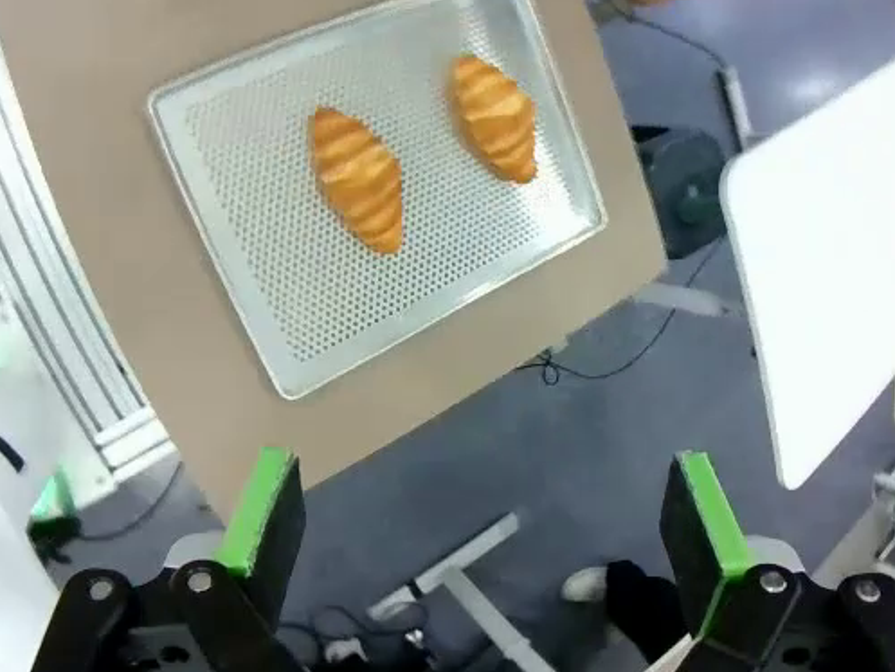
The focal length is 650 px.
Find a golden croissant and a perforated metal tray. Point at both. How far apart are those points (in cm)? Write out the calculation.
Golden croissant: pixel (357, 170), depth ≈ 55.6 cm
Perforated metal tray: pixel (321, 303), depth ≈ 59.8 cm
Gap in the image plane ≈ 12.6 cm
Depth gap = 59.8 - 55.6 = 4.2 cm
Distance = √(gap in the image plane² + depth gap²) = √(12.6² + 4.2²) = 13.3 cm
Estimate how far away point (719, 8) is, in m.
2.05
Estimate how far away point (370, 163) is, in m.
0.56
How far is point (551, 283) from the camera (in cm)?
72.2
